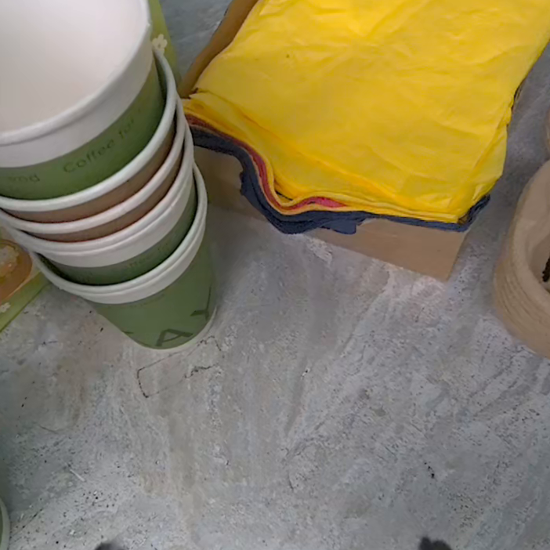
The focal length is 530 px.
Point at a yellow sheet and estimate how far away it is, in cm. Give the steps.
Pixel: (374, 66)
Edges: (251, 13), (508, 120)
Span in pixels = √((508 - 251)² + (120 - 13)²) = 278 px
Actual span ≈ 20.4 cm
Depth = focal length · actual span / span in pixels = 530 · 20.4 / 278 = 38.9 cm
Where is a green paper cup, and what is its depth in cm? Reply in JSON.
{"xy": [160, 307], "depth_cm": 27.0}
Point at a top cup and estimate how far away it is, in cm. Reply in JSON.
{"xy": [70, 114], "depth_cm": 15.9}
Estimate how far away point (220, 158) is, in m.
0.345
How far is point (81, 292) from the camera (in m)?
0.241
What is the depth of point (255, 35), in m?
0.397
